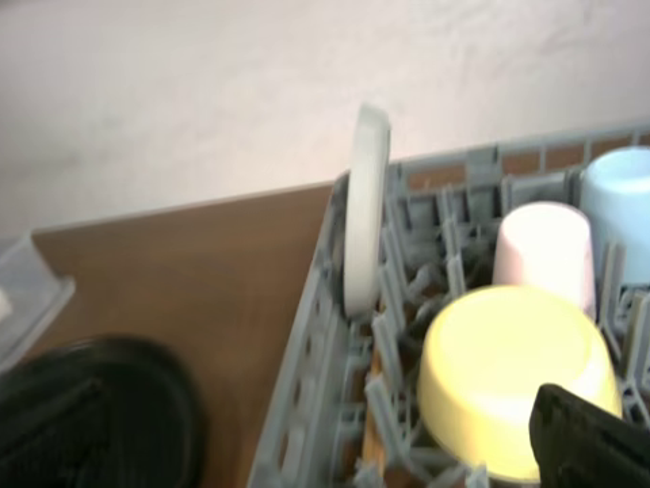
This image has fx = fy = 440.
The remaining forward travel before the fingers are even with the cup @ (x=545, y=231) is 20 centimetres.
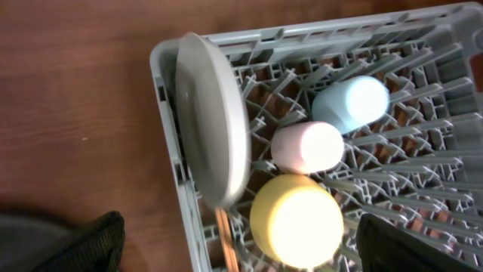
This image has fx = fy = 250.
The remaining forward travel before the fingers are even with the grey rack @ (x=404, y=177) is 26 centimetres.
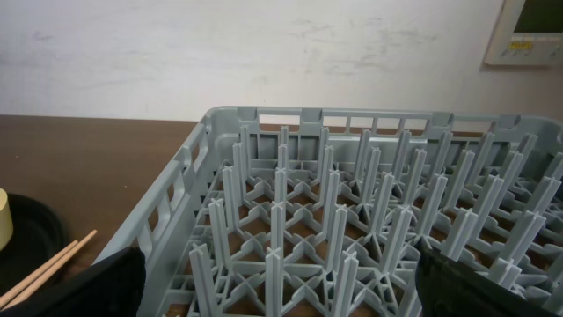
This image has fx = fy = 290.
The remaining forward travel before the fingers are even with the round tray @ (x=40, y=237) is 18 centimetres.
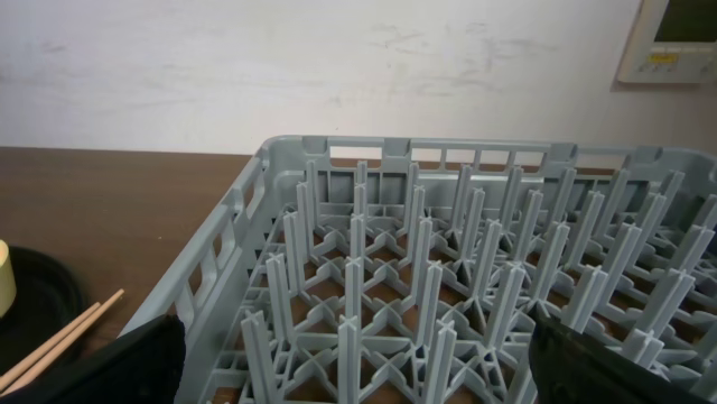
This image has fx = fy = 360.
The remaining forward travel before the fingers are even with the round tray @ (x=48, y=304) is 18 centimetres.
